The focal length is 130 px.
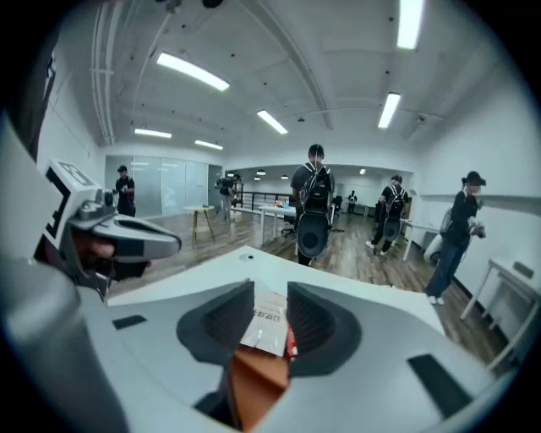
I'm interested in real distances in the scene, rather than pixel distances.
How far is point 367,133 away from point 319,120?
1.531 m

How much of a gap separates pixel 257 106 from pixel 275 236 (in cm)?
368.2

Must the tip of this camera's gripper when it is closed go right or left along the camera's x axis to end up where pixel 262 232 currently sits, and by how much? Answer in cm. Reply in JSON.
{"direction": "left", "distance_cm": 16.9}

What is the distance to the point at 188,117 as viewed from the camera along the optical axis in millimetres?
3194

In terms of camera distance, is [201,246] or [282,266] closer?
[282,266]

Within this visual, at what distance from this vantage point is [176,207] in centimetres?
449.6

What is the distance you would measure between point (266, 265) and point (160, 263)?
2031 millimetres

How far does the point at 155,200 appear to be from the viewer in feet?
12.459

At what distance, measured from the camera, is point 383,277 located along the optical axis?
1387 millimetres

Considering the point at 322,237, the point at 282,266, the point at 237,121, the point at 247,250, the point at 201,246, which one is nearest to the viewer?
the point at 282,266

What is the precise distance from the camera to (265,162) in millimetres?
4907

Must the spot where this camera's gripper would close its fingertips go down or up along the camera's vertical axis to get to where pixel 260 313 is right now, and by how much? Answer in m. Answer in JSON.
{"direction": "down", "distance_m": 0.090}

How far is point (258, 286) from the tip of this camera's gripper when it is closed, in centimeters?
16.5

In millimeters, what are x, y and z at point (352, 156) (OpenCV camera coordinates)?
(2479, -1964, 3336)

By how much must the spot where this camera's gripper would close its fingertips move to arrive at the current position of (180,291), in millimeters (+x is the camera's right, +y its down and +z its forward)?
(-253, 152, 182)

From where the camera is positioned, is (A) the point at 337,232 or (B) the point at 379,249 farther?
(A) the point at 337,232

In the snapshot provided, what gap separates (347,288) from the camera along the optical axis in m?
0.346

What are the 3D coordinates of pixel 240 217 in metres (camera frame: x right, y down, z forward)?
(-1.176, -0.061, 4.697)

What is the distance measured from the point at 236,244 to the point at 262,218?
29.23 inches

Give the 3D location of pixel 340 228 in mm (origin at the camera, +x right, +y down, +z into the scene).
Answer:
(2247, 308, 3906)

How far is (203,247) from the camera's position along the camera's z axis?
220.9cm

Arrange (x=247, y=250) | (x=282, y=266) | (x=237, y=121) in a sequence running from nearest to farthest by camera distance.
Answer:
1. (x=282, y=266)
2. (x=247, y=250)
3. (x=237, y=121)

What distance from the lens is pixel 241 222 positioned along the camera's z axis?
4.000 m

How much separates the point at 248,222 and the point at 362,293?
3.873m

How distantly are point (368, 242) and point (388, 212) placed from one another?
3.190 ft

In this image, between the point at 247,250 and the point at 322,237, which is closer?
the point at 247,250

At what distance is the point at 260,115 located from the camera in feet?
7.748
